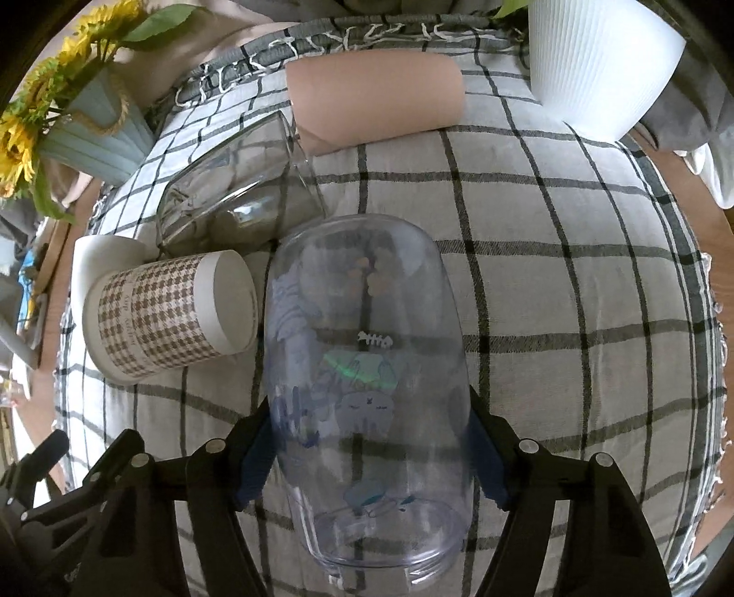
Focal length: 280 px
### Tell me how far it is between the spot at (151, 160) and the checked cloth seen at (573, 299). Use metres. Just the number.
0.447

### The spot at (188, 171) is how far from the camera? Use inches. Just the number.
5.0

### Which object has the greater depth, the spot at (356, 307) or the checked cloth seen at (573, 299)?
checked cloth seen at (573, 299)

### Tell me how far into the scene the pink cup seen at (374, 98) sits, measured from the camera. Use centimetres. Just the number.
12.7

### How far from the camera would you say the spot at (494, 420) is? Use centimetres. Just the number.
8.3

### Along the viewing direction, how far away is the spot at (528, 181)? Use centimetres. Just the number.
14.7

